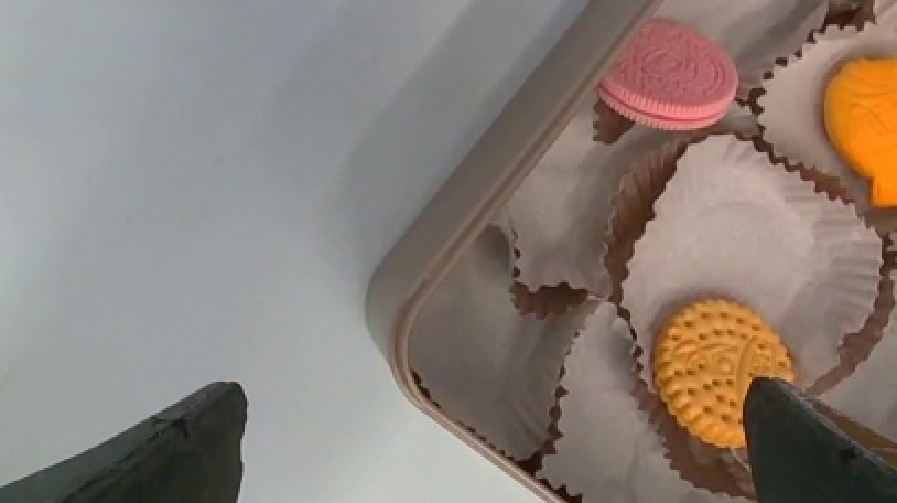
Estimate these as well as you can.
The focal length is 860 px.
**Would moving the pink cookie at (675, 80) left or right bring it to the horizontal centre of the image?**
Left.

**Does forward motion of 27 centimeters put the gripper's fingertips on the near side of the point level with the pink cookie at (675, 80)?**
No.

